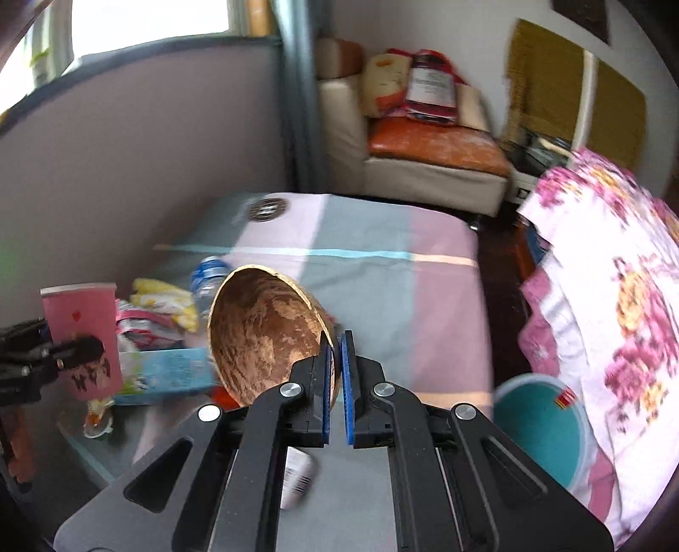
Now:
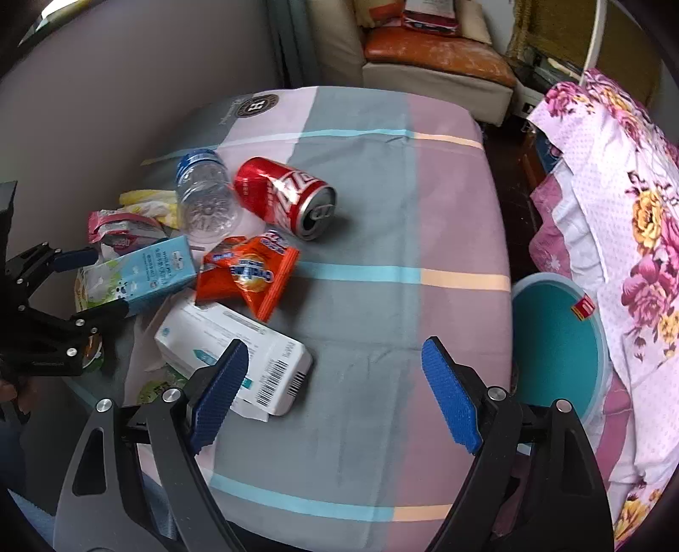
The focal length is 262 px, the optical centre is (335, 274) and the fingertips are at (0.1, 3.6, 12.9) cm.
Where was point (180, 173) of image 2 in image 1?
[197, 284]
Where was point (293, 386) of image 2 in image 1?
[299, 487]
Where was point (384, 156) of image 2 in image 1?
[385, 281]
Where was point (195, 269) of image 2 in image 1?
[212, 380]
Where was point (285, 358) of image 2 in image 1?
[291, 465]
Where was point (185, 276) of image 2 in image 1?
[202, 384]
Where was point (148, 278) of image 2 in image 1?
[169, 377]
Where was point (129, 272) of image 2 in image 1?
[150, 367]
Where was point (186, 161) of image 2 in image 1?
[204, 274]
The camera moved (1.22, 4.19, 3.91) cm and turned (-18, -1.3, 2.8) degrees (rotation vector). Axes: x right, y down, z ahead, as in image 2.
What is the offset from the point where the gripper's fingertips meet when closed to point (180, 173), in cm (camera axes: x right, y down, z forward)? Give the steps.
Same point in image 1: (197, 284)
Lens distortion: too large to triangulate
Estimated depth ≈ 23.3 cm
Right of the camera ≈ -16.9 cm
Down from the camera ≈ -11.0 cm
Offset = (right, down, depth) − fingertips = (-16.9, -11.0, 23.3) − (0.1, 3.6, 12.9) = (-17.0, -14.6, 10.4) cm
Between the fingers? no
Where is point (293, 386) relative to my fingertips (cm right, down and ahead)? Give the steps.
Same point in image 1: (299, 487)
Lens distortion: too large to triangulate
Estimated depth ≈ 17.9 cm
Right of the camera ≈ -3.1 cm
Down from the camera ≈ 8.2 cm
Offset = (right, down, depth) − fingertips = (-3.1, 8.2, 17.9) − (0.1, 3.6, 12.9) = (-3.2, 4.6, 5.0) cm
Between the fingers? no
